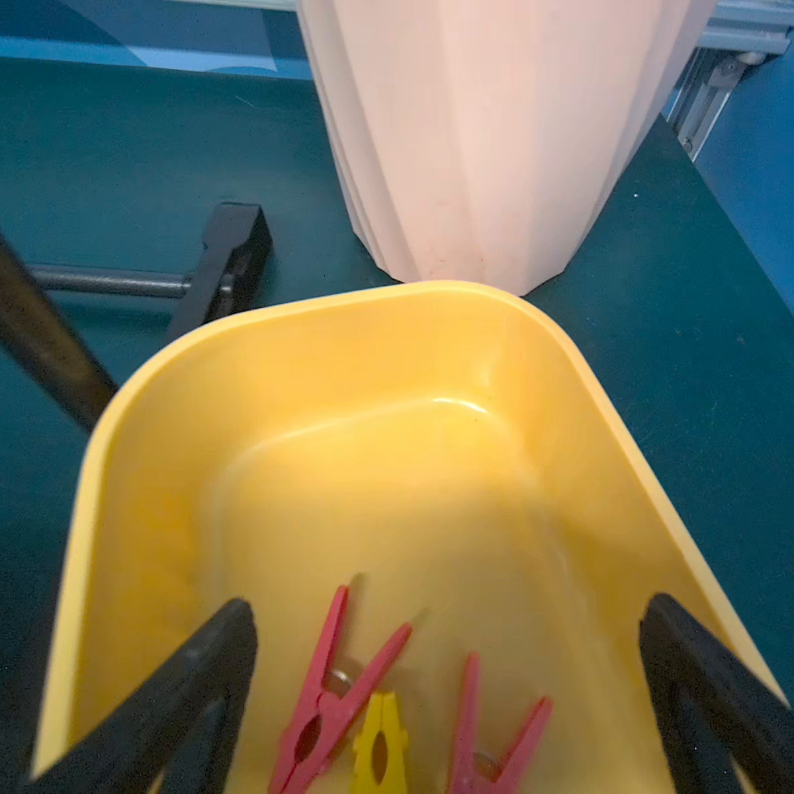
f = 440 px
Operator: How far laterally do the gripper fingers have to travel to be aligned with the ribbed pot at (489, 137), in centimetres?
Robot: 1.9 centimetres to the right
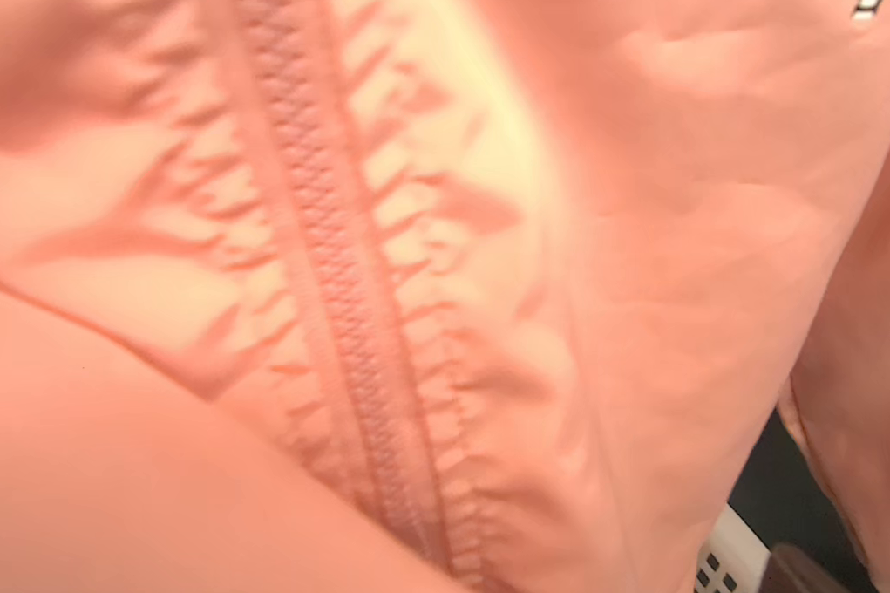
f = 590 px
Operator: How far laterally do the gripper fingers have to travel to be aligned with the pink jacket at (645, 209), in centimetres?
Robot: 4.1 centimetres to the right
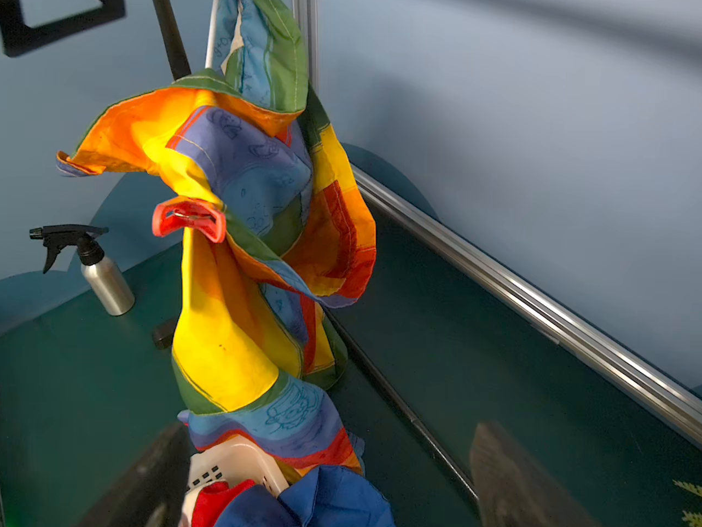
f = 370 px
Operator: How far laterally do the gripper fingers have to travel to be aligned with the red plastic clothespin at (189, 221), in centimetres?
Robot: 6.8 centimetres to the left
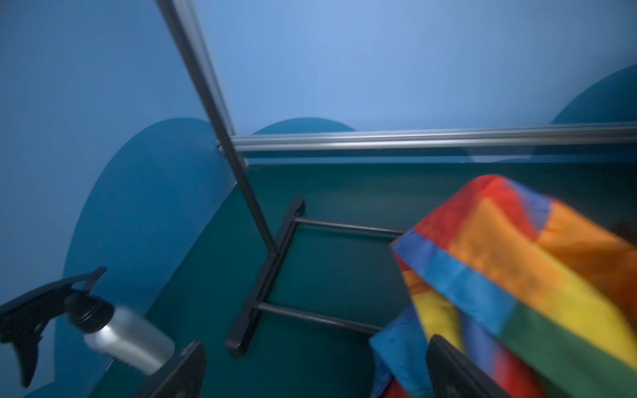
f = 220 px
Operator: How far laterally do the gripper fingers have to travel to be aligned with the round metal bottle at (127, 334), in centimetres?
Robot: 21.8 centimetres to the left
